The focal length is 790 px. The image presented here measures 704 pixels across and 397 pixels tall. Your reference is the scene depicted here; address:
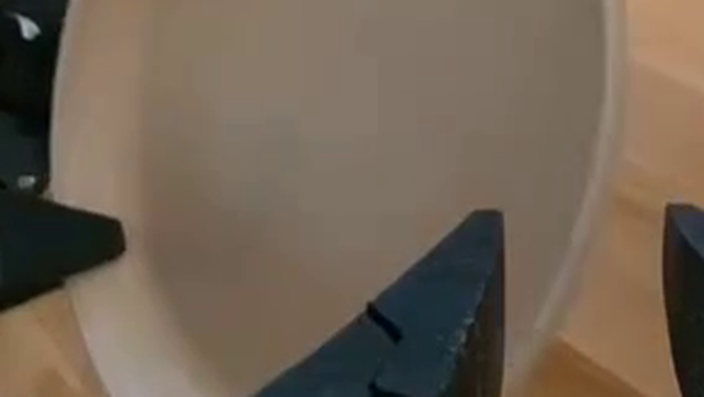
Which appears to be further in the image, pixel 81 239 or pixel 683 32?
pixel 683 32

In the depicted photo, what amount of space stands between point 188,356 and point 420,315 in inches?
6.82

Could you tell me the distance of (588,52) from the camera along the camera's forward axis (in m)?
0.14

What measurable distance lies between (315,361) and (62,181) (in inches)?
8.03

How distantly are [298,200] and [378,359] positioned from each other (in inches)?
5.72

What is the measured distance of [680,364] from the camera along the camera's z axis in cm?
9.2

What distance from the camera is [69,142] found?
254mm

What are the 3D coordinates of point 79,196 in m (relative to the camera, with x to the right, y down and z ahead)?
(-0.079, -0.002, 0.255)

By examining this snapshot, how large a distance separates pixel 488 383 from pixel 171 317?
0.17 metres

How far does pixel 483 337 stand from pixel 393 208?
109 millimetres

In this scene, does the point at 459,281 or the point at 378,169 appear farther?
the point at 378,169

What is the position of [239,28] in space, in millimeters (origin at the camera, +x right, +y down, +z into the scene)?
(-30, -47, 224)

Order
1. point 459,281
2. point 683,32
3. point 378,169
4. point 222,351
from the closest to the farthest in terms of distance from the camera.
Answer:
point 459,281, point 378,169, point 222,351, point 683,32

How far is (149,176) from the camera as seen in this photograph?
0.25 meters

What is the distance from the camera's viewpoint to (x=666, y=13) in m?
0.37

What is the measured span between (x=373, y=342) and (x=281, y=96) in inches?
5.93

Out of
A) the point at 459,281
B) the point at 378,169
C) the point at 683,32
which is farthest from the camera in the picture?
the point at 683,32

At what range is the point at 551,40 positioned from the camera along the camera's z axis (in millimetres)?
144

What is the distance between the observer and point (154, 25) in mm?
249

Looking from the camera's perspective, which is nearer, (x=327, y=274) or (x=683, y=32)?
(x=327, y=274)

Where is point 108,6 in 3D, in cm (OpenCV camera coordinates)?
(-7.2, -5.8, 25.0)

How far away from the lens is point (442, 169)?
0.568ft

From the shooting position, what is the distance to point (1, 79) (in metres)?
0.49
